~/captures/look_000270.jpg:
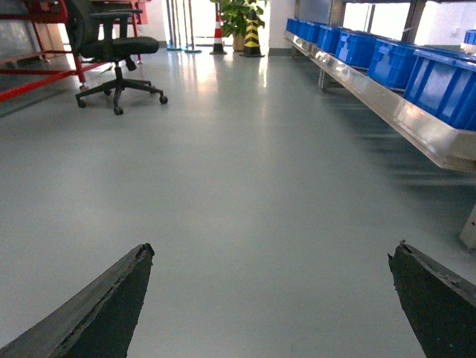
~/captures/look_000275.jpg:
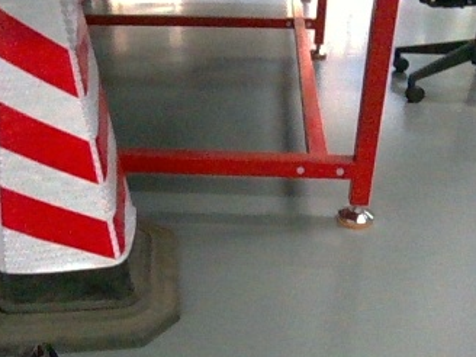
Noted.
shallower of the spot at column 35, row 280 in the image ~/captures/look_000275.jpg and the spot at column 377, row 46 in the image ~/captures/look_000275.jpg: The spot at column 35, row 280 in the image ~/captures/look_000275.jpg
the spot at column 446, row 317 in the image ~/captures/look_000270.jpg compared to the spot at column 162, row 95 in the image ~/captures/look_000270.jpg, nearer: The spot at column 446, row 317 in the image ~/captures/look_000270.jpg
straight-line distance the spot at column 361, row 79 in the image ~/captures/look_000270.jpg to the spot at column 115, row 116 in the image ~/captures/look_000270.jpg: 5.1 feet
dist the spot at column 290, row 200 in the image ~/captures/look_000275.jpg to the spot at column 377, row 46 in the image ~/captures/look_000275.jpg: 1.4 feet
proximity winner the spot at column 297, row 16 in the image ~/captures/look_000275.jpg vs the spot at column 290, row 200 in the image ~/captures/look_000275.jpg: The spot at column 290, row 200 in the image ~/captures/look_000275.jpg
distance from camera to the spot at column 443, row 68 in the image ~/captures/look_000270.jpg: 2.9 feet
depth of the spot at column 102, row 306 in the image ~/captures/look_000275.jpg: 3.1 feet
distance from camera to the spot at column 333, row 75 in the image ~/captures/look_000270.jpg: 5.9 feet
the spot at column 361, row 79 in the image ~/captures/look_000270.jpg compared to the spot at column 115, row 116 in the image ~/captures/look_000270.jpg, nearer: The spot at column 361, row 79 in the image ~/captures/look_000270.jpg
